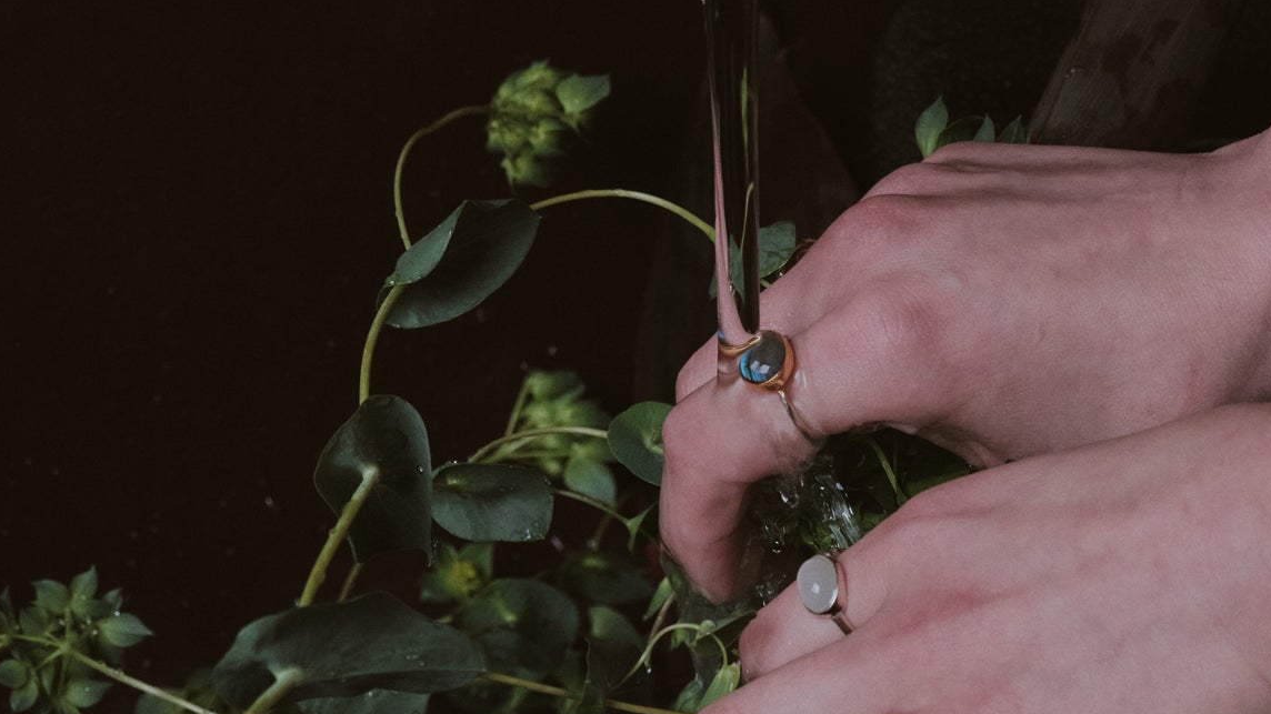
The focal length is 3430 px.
The scene depth at the wet leaf located at 359,649 is 0.69 meters.
The distance between the lens and the spot at 957,254 is 0.72 meters.
The spot at 250,423 and the spot at 1190,204 differ in depth, and the closer of them is the spot at 1190,204.
Looking through the camera, the spot at 786,28 is about 0.97 meters away.
